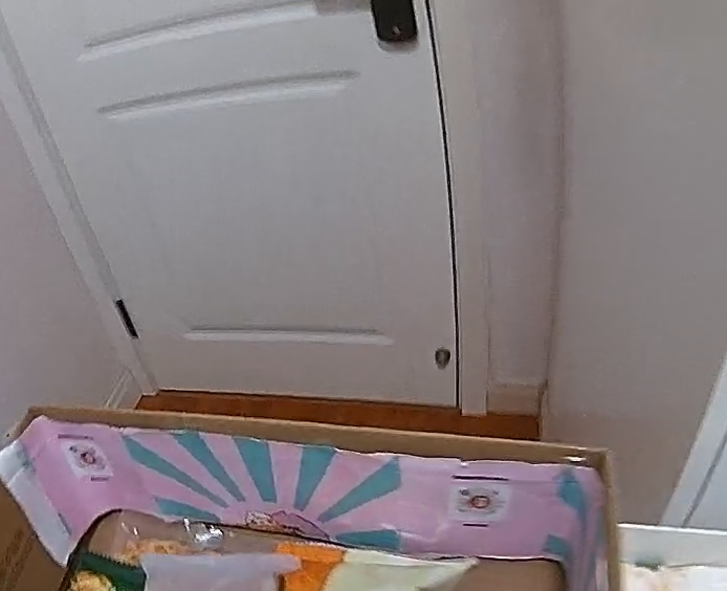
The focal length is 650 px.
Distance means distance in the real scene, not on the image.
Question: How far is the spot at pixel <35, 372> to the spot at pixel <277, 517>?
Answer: 1052 millimetres.

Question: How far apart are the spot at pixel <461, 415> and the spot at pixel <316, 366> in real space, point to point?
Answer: 342 millimetres.

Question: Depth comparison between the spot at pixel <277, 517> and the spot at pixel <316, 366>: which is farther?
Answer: The spot at pixel <316, 366>.

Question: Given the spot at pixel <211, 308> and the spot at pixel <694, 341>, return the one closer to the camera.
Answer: The spot at pixel <694, 341>.

